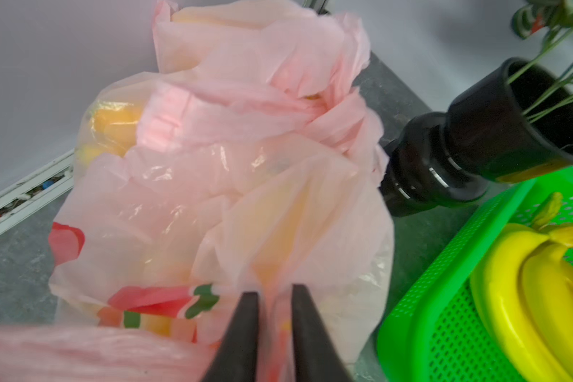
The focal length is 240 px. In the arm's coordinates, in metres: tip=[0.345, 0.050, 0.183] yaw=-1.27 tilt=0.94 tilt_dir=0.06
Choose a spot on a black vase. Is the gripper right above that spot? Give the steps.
Black vase: pixel (481, 137)
Where the gripper would land: (269, 300)
Offset right in the image ≈ 0.193 m
Offset up in the image ≈ 0.110 m
Image right, in the arm's axes = (cos(yaw), sin(yaw)) = (cos(-1.27), sin(-1.27)) = (0.296, -0.955)
Image up, in the arm's axes = (-sin(yaw), cos(yaw)) = (0.955, 0.296)
Move = offset right × image right + offset up × image up = 0.193 × (0.296, -0.955) + 0.110 × (0.955, 0.296) = (0.162, -0.152) m
Goal = tip + move = (0.345, 0.050) + (0.162, -0.152) = (0.507, -0.102) m
Distance to move = √(0.162² + (-0.152)²) = 0.222 m
Lined up (within 0.02 m)? 0.222 ≥ 0.02, so no
